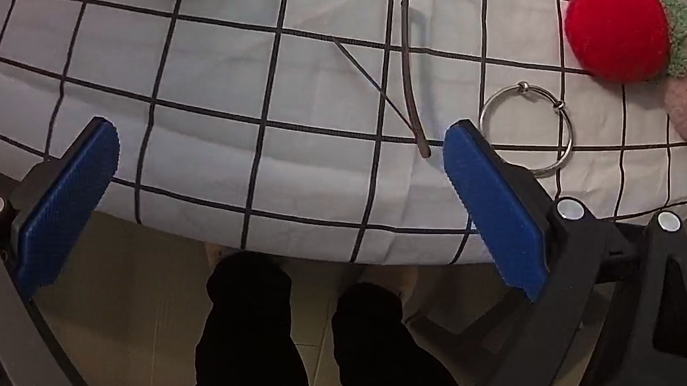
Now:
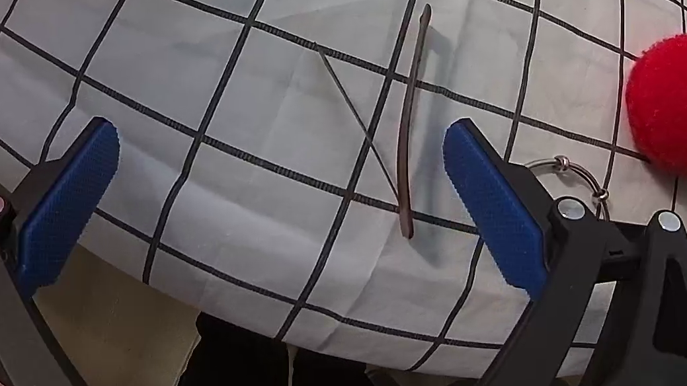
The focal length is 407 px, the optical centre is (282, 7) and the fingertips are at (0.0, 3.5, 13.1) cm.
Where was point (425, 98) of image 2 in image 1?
[416, 58]
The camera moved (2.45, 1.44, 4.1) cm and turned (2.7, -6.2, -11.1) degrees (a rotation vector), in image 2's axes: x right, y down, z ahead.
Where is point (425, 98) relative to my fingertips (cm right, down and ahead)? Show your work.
In image 1: (416, 58)
Lens distortion: too large to triangulate
Depth by eye ≈ 11.8 cm
Right of the camera ≈ 4.4 cm
Down from the camera ≈ 2.8 cm
From the fingertips = (right, down, depth) − fingertips = (4.4, 2.8, 11.8) − (0.0, 3.5, 13.1) = (4.4, -0.7, -1.3) cm
Between the fingers? maybe
